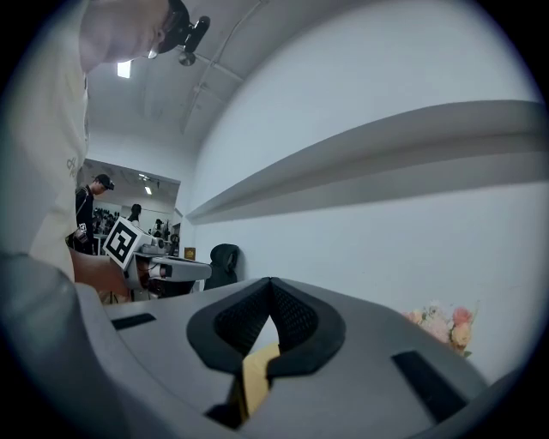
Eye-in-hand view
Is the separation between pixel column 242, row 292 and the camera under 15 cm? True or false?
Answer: True.
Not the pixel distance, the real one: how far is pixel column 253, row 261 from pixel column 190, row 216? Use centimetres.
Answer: About 170.3 cm.
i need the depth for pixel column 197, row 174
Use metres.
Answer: About 1.708 m.
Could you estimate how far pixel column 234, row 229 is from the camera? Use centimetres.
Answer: About 92.9 cm.
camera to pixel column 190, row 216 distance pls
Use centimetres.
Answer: About 187.7 cm.
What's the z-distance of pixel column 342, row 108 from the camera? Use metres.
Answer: About 0.282 m.
